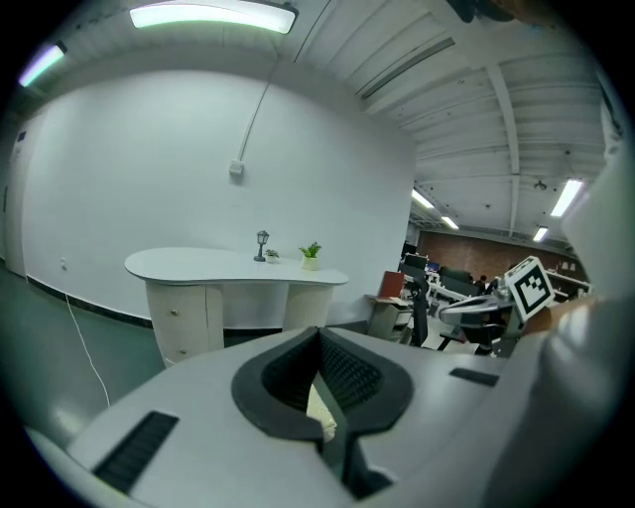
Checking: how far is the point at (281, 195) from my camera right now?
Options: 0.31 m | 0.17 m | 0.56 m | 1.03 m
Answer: 1.03 m
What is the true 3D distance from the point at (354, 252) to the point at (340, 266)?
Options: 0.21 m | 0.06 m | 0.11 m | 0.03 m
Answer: 0.21 m
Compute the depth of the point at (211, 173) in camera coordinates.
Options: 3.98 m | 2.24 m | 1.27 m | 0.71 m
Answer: 0.71 m
